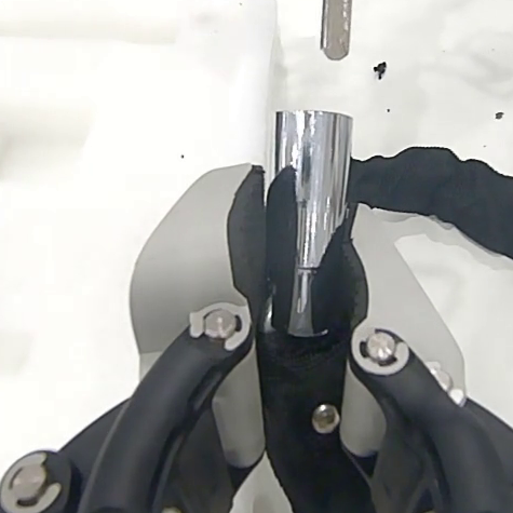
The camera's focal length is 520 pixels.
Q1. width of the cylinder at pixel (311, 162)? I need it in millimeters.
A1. 17 millimetres

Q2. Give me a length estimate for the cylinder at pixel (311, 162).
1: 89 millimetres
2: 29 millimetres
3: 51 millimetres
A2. 3: 51 millimetres

